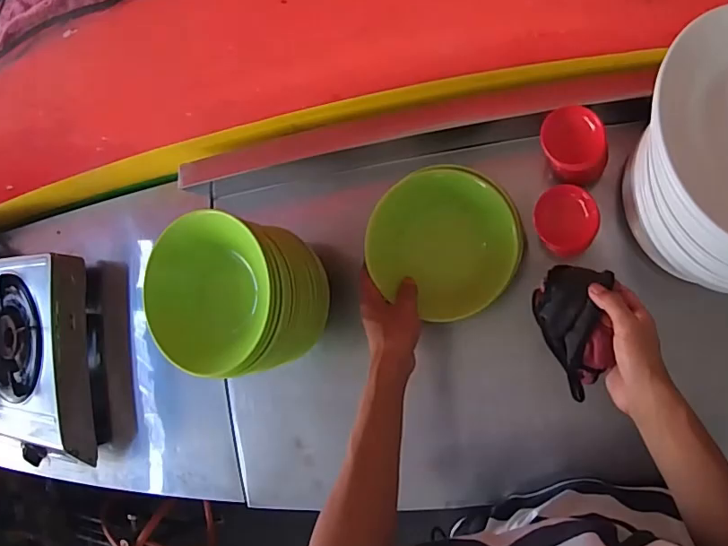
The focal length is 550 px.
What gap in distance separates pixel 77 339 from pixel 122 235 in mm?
200

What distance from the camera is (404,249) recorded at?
2.096 ft

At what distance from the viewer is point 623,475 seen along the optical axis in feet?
2.085

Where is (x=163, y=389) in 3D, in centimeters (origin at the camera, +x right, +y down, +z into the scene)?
(-32.3, 18.6, 82.3)

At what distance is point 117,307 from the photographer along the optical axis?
892mm

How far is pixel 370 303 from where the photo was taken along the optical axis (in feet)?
1.970

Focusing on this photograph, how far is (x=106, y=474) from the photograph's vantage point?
0.869m

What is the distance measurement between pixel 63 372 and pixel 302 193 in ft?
1.673

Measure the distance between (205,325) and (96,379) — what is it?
452 millimetres

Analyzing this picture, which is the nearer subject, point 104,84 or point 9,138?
point 104,84

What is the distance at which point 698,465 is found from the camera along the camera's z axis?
15.42 inches

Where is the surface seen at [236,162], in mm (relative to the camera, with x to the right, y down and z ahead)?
(-178, -148, 731)

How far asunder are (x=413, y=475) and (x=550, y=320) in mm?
329

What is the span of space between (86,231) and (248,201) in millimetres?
364

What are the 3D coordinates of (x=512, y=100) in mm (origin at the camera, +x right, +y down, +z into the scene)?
(182, -216, 645)

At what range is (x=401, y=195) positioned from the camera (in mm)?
618

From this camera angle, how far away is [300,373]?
75.7 cm

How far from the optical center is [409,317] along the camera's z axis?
582 mm

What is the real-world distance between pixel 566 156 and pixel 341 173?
32.8 centimetres
